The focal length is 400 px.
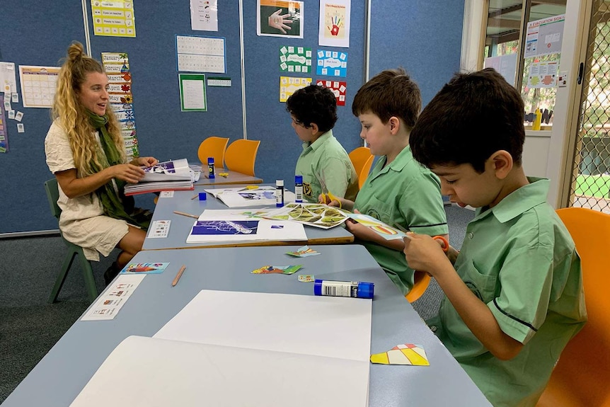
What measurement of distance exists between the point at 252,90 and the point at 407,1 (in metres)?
1.91

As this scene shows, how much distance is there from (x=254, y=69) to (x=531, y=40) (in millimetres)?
2531

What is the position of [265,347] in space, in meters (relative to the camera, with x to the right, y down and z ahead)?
(-0.06, 0.22, 0.61)

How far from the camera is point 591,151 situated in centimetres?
294

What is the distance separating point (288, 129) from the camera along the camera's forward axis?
406cm

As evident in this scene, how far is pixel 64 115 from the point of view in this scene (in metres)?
1.88

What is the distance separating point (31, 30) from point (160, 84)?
3.44 ft

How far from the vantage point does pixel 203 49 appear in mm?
3697

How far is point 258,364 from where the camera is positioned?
1.76 feet

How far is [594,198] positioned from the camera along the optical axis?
9.61 ft

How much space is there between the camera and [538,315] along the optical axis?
689 millimetres

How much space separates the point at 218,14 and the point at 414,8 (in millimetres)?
2052

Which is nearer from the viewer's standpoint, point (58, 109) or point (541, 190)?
point (541, 190)

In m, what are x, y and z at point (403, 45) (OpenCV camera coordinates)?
(1.05, -1.69, 4.23)

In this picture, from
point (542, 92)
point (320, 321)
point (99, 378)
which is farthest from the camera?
point (542, 92)

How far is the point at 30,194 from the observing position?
3.46 metres

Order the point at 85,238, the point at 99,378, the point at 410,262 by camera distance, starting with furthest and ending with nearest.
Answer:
the point at 85,238
the point at 410,262
the point at 99,378

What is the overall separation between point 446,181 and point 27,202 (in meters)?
3.76

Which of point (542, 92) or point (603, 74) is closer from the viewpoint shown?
point (603, 74)

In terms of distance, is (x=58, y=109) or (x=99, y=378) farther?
(x=58, y=109)

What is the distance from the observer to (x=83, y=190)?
73.0 inches

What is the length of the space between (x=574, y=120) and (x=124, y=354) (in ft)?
11.3

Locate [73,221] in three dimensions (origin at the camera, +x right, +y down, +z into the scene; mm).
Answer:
(-1111, 85, 1903)
